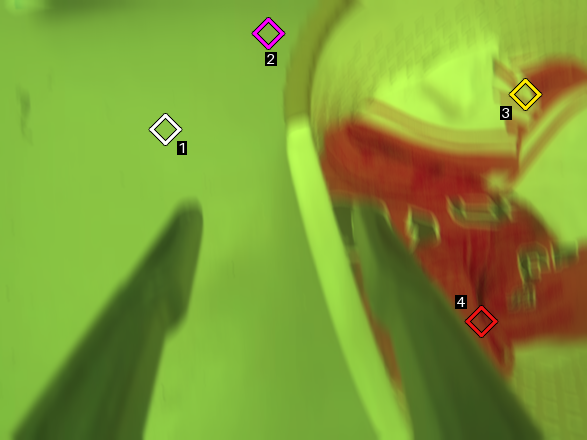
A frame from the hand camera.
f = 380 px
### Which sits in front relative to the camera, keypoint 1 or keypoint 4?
Keypoint 4

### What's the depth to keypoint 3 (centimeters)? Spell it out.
Twenty-six centimetres

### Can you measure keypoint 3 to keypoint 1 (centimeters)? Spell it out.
Twenty-seven centimetres

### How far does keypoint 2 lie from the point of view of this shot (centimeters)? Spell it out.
Thirty-one centimetres

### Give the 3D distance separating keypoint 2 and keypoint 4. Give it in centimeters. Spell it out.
Twenty-seven centimetres

